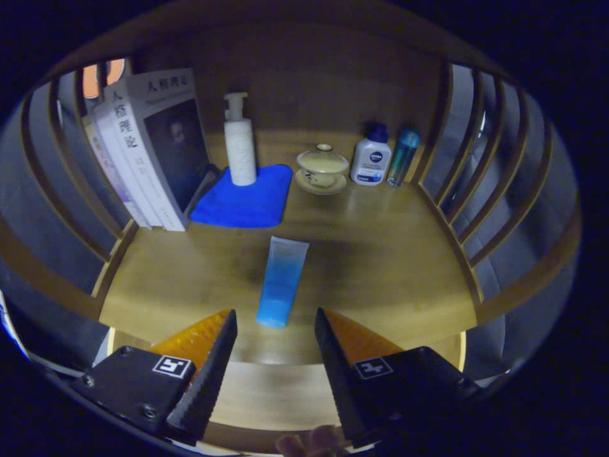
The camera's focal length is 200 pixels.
(1) What distance separates point x=154, y=194 from the camera? Reply in plain English.
Solution: From where the picture was taken, point x=154, y=194 is about 20.4 cm away.
(2) Please tell me whether the white bottle seen at x=370, y=163 or point x=222, y=86 is farther from the camera. Reply in plain English.
Solution: Comparing point x=222, y=86 and the white bottle seen at x=370, y=163, the more distant object is the white bottle seen at x=370, y=163.
(3) camera to point x=147, y=139 longer than camera to point x=311, y=233?
Solution: no
(4) Is point x=449, y=247 less than 20 cm from the camera?
Solution: no
(5) At what distance from the camera does point x=156, y=217 appear? Reply in plain English.
Solution: Point x=156, y=217 sits 24.0 cm from the camera.
